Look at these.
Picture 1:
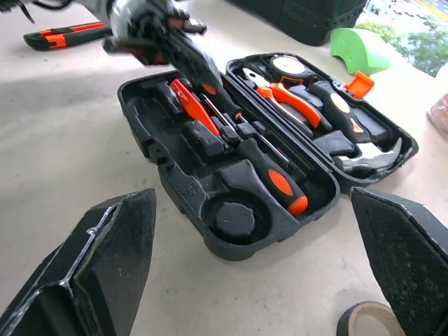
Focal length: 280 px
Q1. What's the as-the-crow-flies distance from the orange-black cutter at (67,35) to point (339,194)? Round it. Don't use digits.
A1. Forty-one centimetres

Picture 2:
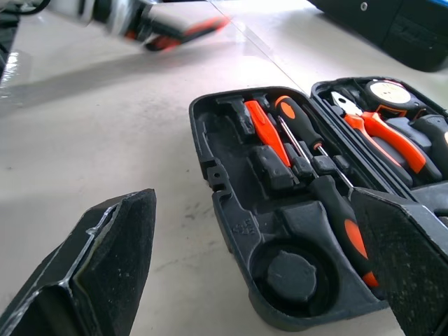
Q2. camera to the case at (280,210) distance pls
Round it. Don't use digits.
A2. Twenty-one centimetres

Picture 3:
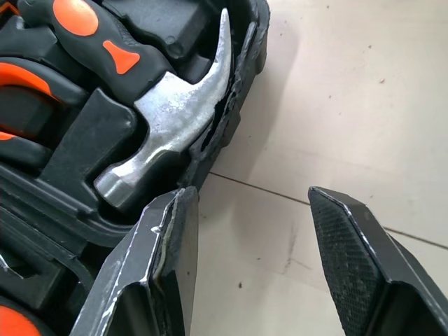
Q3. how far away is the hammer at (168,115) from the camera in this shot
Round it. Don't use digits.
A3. Eleven centimetres

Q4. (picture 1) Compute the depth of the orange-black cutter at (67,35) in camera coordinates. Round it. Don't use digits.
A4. Thirty-eight centimetres

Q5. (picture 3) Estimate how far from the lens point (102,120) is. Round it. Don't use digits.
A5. Eleven centimetres

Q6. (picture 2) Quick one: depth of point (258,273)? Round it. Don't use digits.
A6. Eighteen centimetres

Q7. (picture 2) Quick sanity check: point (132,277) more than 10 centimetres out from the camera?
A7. No

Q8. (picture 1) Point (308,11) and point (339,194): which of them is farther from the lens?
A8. Point (308,11)

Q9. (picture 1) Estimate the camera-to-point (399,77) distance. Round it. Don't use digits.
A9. Forty-six centimetres

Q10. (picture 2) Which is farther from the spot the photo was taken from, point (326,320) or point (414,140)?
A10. Point (414,140)

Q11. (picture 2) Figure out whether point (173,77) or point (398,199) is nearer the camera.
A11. Point (398,199)

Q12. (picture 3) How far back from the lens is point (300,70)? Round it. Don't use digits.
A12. Fourteen centimetres

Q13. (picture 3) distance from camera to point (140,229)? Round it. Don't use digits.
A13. Seven centimetres

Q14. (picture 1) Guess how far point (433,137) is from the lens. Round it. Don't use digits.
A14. Thirty-six centimetres

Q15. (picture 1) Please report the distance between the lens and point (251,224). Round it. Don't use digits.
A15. Twenty-two centimetres

